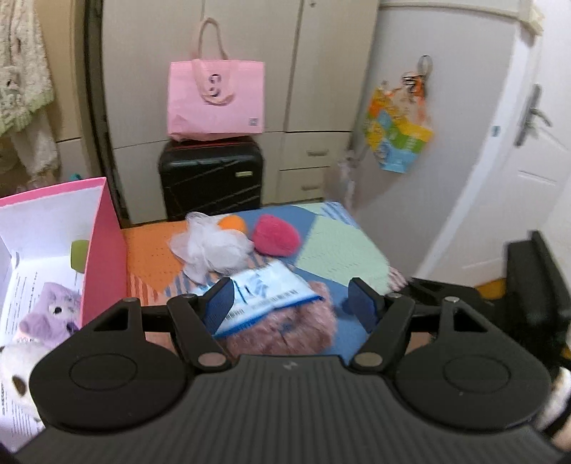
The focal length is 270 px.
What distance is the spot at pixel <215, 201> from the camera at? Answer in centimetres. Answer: 87.2 centimetres
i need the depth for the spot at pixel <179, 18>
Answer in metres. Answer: 0.627 metres
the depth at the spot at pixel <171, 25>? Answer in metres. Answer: 0.630 metres
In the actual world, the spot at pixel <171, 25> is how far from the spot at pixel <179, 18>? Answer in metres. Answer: 0.035 metres
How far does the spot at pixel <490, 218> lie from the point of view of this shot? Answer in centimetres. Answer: 77.8 centimetres
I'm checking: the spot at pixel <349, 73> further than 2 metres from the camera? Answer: No
